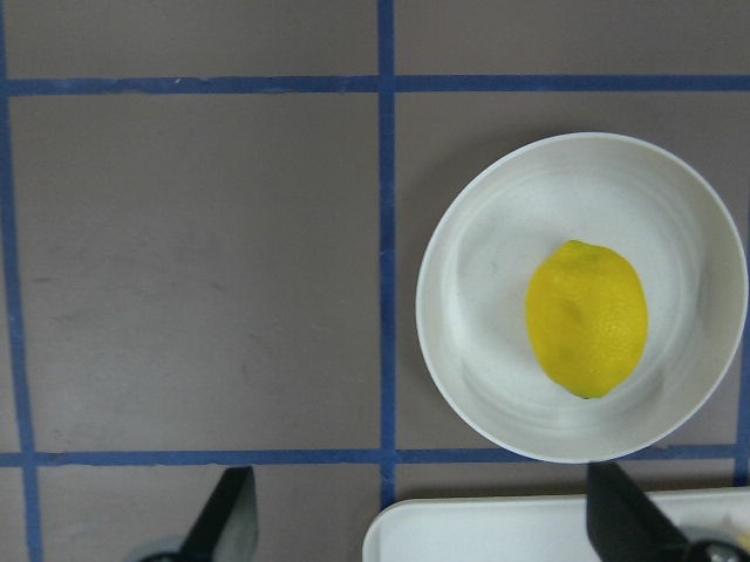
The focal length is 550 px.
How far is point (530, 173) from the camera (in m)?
0.331
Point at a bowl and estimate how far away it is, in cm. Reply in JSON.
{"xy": [611, 190], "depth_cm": 33.7}
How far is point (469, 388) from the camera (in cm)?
34.6
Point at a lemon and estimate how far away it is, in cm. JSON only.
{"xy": [587, 313], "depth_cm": 28.7}
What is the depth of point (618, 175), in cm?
33.3
